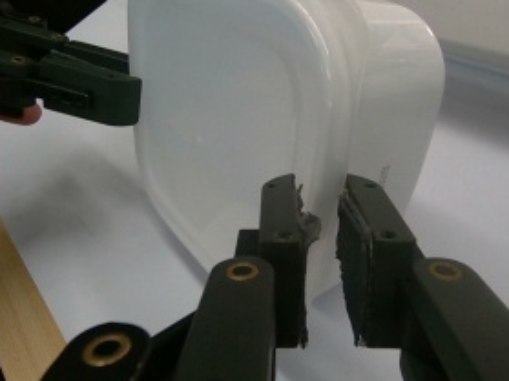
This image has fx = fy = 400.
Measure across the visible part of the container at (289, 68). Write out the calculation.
Physical size ≈ 13.4 cm
Edges: (140, 106), (421, 162)
Size in pixels = √((421 - 140)² + (162 - 106)²) = 287 px
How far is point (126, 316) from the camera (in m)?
0.209
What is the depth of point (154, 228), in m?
0.237
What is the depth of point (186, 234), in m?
0.199
